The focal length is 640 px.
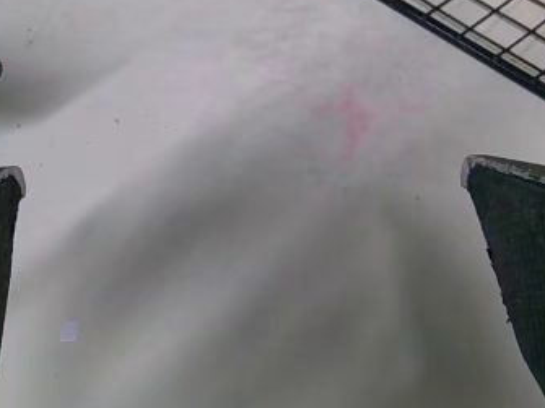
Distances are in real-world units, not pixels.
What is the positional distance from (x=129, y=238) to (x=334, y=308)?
0.173 ft

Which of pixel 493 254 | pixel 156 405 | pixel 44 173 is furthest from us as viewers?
pixel 44 173

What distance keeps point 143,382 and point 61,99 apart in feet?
0.298

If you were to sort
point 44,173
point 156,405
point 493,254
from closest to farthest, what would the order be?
point 493,254 < point 156,405 < point 44,173

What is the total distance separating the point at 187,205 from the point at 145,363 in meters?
0.042

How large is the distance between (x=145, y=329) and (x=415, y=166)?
79mm

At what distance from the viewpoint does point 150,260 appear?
0.157m

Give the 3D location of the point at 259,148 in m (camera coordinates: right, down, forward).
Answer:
(-0.004, -0.015, 0.175)

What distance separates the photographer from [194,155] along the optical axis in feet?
0.572

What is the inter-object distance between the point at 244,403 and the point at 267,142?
0.070 metres

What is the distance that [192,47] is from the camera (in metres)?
0.197

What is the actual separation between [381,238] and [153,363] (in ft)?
0.201

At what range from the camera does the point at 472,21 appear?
19.9 centimetres

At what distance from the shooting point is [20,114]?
0.183 m

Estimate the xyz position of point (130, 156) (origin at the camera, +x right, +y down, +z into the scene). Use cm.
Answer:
(-3.9, -1.3, 17.5)

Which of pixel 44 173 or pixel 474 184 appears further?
pixel 44 173

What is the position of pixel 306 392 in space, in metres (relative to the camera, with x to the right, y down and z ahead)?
(0.007, 0.039, 0.139)

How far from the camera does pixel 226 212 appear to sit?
165 millimetres

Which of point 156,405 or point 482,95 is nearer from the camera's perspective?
point 156,405

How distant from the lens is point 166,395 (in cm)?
13.9

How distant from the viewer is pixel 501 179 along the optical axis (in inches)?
3.86

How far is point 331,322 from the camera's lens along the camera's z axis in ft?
0.485
